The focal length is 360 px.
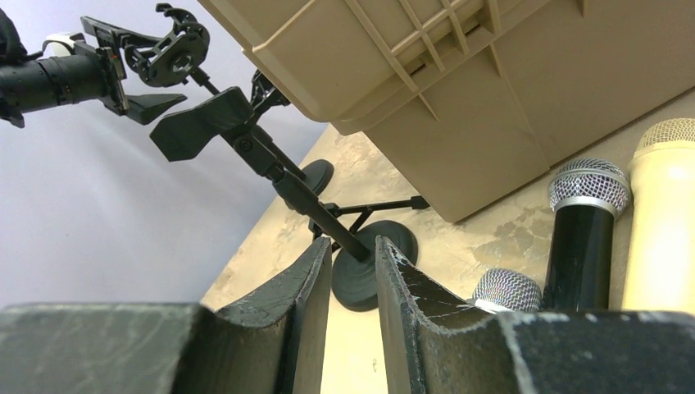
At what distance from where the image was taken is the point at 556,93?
0.272 metres

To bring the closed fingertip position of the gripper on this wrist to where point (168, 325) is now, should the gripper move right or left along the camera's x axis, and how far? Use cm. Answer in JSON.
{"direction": "left", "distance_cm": 1.6}

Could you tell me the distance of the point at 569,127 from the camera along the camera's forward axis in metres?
0.294

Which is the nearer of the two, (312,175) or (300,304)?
(300,304)

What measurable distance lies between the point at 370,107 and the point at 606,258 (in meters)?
0.178

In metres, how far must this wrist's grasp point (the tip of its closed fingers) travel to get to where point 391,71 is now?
0.111

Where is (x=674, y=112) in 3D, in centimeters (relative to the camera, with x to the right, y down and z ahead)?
(26.1, -7.3, 28.7)

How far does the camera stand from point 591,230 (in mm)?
232

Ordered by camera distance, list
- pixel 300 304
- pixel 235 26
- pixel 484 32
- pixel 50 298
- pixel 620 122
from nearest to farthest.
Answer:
pixel 300 304
pixel 235 26
pixel 484 32
pixel 620 122
pixel 50 298

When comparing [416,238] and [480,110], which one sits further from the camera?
[416,238]

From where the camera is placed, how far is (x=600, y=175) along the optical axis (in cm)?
24.1

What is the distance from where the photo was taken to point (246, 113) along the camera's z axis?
10.91 inches

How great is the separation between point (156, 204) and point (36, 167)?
0.177 m

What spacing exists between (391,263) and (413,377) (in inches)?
2.02

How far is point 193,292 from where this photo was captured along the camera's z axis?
68.8 centimetres

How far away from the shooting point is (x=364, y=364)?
1.057ft

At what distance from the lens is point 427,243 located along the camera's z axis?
371mm

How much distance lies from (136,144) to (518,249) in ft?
2.101

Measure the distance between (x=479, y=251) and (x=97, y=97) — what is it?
0.524 metres

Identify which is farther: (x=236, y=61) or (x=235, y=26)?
(x=236, y=61)

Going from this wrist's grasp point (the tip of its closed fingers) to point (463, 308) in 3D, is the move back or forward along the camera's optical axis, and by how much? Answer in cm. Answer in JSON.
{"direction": "back", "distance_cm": 6.9}

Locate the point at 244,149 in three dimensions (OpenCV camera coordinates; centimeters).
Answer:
(-9.2, -4.4, 29.9)

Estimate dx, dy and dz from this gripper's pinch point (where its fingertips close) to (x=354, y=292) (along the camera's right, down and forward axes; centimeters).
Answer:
(0.2, 6.8, 22.3)

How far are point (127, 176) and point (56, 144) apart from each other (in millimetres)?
108

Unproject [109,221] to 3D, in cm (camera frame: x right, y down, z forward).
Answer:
(-42.2, 3.3, 60.7)

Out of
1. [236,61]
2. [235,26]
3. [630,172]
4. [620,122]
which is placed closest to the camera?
[235,26]

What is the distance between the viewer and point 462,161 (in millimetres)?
302
